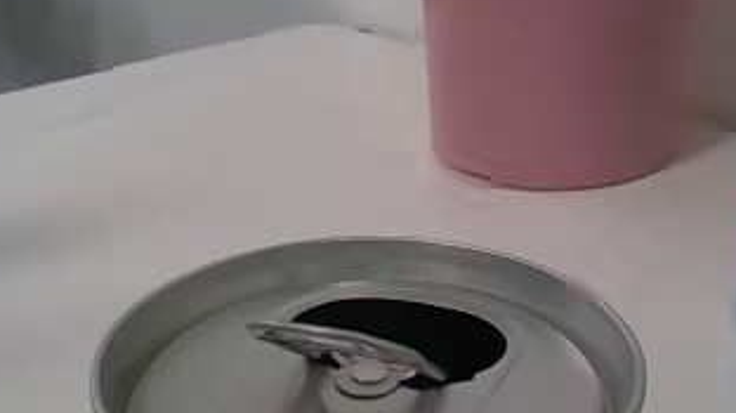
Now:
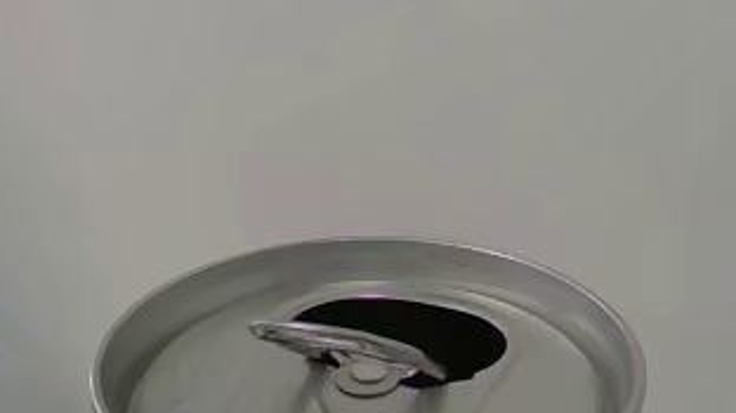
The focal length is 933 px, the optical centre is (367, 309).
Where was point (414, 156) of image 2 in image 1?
out of view
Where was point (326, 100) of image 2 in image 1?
out of view
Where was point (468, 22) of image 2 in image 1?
out of view
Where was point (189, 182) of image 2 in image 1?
out of view
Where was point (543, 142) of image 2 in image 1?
out of view
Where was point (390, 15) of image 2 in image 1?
out of view
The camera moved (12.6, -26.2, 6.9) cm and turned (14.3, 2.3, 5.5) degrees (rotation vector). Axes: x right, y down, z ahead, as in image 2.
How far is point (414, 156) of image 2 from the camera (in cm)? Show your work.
In image 1: out of view, so can't triangulate
Depth ≈ 43.6 cm
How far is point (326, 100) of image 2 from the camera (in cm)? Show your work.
In image 1: out of view, so can't triangulate
Depth ≈ 47.7 cm
